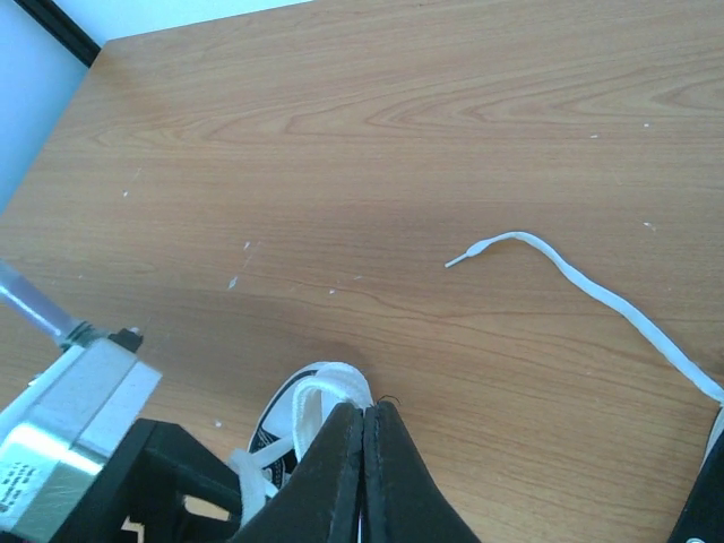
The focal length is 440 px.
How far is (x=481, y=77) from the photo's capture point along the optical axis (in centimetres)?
40.2

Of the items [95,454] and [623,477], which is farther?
[623,477]

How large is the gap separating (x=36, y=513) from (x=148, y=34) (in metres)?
0.720

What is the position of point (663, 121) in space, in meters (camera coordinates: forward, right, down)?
(0.324, 0.223, -0.110)

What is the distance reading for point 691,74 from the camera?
332 mm

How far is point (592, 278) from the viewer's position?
29.6 cm

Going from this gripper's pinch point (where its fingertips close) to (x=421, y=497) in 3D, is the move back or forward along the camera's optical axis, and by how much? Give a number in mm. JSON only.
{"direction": "back", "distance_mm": 38}

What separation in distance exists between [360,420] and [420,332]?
0.239 m

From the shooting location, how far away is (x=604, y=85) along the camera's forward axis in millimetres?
354

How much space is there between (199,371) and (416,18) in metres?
0.414

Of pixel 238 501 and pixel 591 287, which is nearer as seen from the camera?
pixel 238 501

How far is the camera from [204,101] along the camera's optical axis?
53.7cm

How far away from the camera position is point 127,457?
0.564 feet

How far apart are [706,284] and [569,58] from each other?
22.1 cm

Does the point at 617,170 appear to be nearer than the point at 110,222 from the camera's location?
Yes

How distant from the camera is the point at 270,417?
29.6cm

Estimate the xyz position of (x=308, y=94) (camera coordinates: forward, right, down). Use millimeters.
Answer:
(475, -59, -189)

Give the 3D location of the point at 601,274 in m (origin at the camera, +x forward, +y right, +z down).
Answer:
(0.295, 0.160, 0.002)

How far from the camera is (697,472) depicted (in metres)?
0.236

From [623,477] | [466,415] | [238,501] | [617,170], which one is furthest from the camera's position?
[617,170]

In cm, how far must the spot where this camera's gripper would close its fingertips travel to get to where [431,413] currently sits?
21.5

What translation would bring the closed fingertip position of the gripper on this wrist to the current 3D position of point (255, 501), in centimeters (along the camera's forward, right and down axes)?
(9.0, -4.6, 6.4)

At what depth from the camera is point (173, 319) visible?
0.408 meters

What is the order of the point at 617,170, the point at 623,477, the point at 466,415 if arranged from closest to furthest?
the point at 623,477 < the point at 466,415 < the point at 617,170

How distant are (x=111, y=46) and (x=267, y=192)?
48.0cm

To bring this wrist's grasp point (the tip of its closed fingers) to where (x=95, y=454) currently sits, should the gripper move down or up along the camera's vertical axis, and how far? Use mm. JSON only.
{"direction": "down", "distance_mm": 18}

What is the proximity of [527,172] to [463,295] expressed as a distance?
113 mm
